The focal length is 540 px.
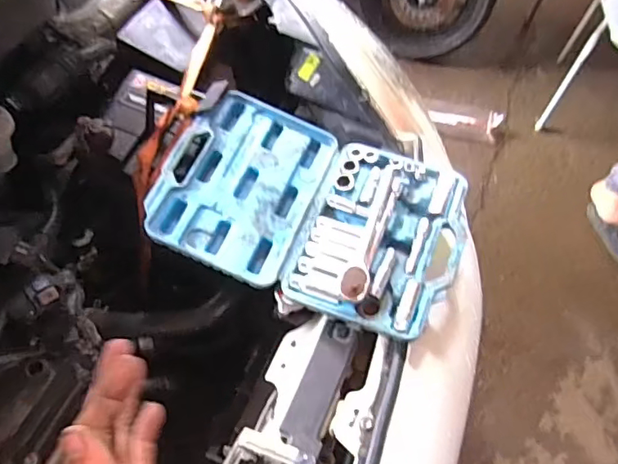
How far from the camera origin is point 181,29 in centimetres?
88.3

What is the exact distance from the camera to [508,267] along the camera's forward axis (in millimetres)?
1581

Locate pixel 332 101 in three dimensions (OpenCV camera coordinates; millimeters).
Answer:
(36, -203, 838)

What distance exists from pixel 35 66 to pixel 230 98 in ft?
0.941

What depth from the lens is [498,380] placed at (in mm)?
1406

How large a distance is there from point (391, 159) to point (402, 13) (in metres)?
1.387

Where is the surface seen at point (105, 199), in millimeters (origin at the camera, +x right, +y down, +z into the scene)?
(-348, -55, 921)

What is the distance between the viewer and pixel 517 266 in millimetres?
1589

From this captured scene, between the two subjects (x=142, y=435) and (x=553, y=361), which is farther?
(x=553, y=361)

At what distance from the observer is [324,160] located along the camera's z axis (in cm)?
74.2

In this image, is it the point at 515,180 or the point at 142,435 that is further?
the point at 515,180

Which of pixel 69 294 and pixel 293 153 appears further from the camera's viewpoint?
pixel 293 153

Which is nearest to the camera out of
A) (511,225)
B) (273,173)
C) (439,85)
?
(273,173)

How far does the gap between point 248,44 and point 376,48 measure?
0.781 feet

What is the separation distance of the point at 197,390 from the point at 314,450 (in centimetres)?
29.3

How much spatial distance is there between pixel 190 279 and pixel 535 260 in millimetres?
1091

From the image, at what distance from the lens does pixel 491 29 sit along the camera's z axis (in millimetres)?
2253

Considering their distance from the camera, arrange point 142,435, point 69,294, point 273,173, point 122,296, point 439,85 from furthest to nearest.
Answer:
point 439,85
point 122,296
point 273,173
point 69,294
point 142,435

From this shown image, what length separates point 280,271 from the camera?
2.189 feet

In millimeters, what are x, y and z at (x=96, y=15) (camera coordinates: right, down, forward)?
(-343, -349, 868)

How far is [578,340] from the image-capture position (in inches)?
58.77

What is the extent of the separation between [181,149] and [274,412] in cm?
35.2

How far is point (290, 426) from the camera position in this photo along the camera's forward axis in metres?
0.597
